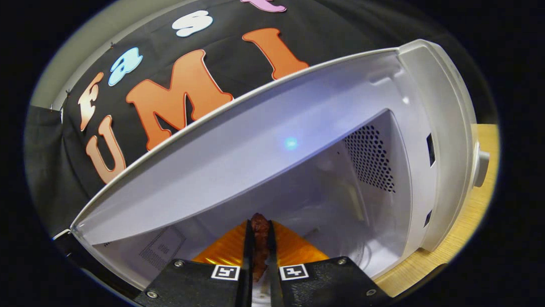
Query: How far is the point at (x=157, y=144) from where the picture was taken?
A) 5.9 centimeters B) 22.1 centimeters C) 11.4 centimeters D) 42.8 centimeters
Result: D
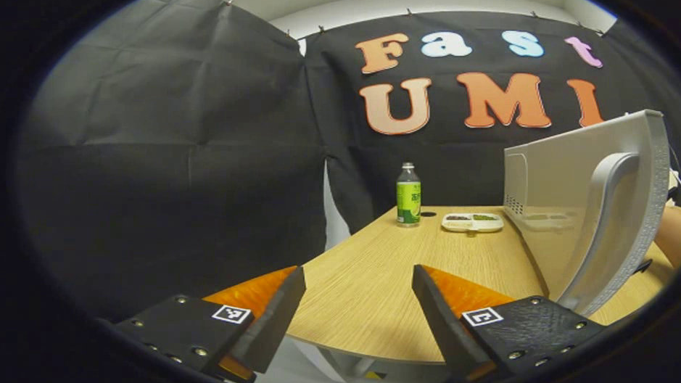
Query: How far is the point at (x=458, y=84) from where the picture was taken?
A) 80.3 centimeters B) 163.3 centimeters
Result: A
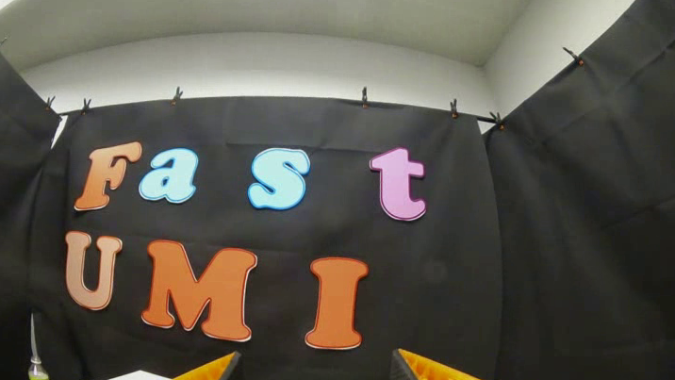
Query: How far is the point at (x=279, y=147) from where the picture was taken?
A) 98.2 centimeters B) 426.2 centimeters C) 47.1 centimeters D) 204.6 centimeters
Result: A
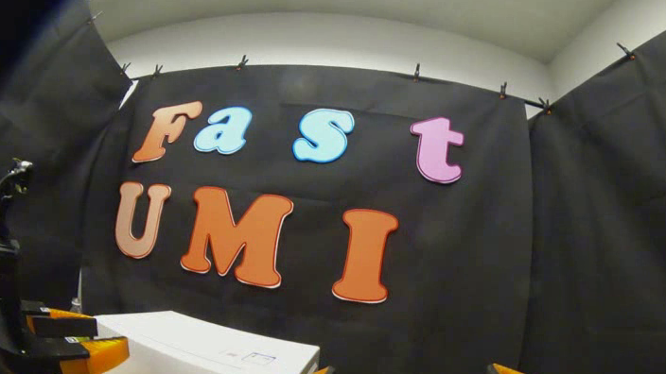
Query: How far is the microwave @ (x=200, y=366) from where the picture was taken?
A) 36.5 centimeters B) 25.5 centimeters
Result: A
